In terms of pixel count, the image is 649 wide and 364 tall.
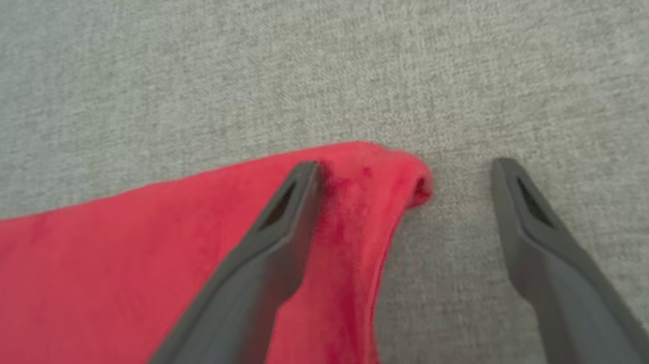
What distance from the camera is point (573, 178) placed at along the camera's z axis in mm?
88

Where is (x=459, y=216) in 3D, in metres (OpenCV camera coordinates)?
(0.031, 0.008, 0.097)

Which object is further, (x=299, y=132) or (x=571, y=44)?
(x=299, y=132)

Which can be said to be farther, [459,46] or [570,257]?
[459,46]

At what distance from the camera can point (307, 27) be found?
0.120 meters

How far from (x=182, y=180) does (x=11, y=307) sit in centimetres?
6.7

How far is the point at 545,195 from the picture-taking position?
89 millimetres

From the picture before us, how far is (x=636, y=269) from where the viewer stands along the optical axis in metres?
0.081

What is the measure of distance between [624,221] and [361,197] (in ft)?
0.191

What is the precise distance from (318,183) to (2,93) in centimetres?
13.7

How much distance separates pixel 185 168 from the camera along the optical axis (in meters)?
0.129

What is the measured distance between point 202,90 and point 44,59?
2.85 inches

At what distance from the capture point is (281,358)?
106mm

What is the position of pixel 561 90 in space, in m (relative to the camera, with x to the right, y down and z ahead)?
(0.055, -0.021, 0.090)

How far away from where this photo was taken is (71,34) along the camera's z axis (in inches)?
6.23

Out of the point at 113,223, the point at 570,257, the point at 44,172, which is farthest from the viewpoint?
the point at 44,172

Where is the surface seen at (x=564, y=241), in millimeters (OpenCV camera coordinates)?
(45, 11, 75)

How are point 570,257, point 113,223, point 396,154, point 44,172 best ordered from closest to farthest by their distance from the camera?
point 570,257 < point 396,154 < point 113,223 < point 44,172

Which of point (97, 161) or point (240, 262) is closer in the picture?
point (240, 262)

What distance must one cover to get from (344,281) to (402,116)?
42mm

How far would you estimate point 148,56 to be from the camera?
141mm

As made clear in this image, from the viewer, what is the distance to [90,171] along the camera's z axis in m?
0.143

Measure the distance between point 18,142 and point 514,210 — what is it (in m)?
0.162
